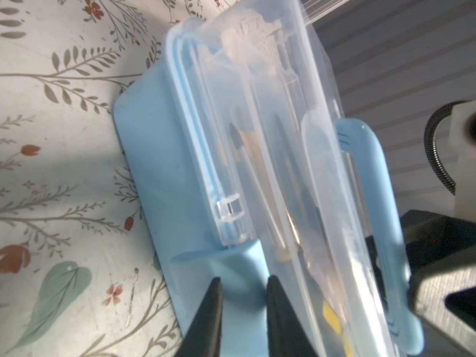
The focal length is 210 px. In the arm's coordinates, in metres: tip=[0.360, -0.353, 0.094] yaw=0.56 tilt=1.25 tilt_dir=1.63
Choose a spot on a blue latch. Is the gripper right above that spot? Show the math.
Blue latch: at (235, 263)
Going straight down, the gripper lands at: (242, 290)
Offset right in the image ≈ -0.007 m
Offset up in the image ≈ 0.009 m
Image right, in the arm's axes = (cos(yaw), sin(yaw)) = (cos(0.56), sin(0.56)) = (0.847, 0.531)
Image up, in the arm's axes = (-sin(yaw), cos(yaw)) = (-0.531, 0.847)
Move = offset right * image right + offset up * image up = -0.007 * (0.847, 0.531) + 0.009 * (-0.531, 0.847) = (-0.011, 0.004) m
New position = tip + move = (0.360, -0.353) + (-0.011, 0.004) = (0.349, -0.349) m
Length of the move = sqrt((-0.011)^2 + 0.004^2) = 0.012 m
Lined up (within 0.02 m)? 0.012 < 0.02, so yes
